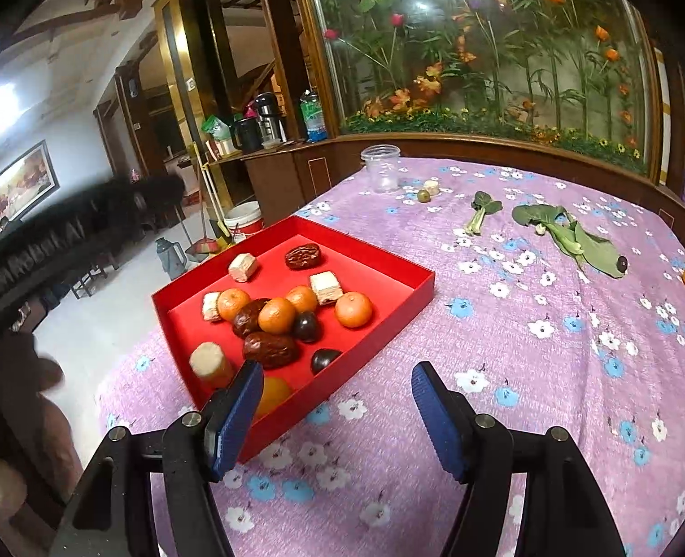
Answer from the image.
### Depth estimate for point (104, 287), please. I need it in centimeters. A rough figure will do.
Point (104, 287) sits about 223 cm away.

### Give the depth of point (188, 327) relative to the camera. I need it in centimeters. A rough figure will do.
It's roughly 28 cm from the lens.

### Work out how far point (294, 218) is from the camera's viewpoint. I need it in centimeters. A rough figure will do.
Maybe 40 cm.

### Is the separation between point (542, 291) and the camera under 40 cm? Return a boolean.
true

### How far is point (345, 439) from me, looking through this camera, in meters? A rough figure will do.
Roughly 0.17 m from the viewpoint.

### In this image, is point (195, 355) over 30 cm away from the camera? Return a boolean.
false

